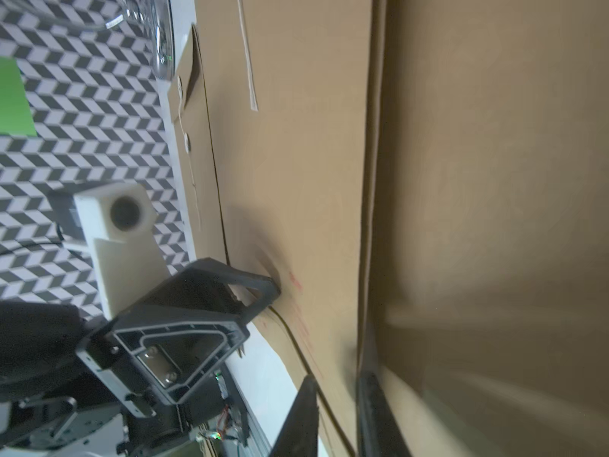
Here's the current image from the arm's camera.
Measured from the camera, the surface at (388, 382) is 10.1 cm away.
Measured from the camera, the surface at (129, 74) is 59.5 cm away.
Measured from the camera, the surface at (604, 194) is 4.0 cm away.
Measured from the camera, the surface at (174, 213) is 67.2 cm away.
